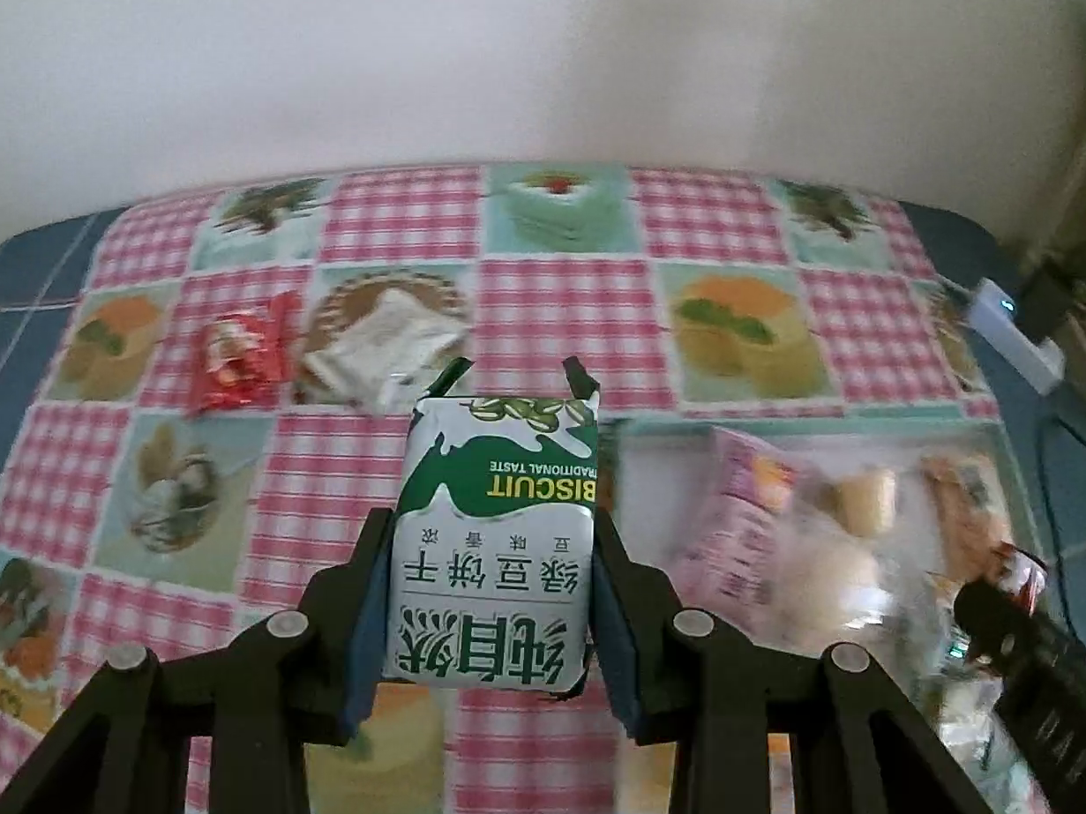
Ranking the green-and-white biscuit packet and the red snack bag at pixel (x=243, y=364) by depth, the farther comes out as the red snack bag.
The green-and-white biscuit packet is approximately 4 centimetres in width.
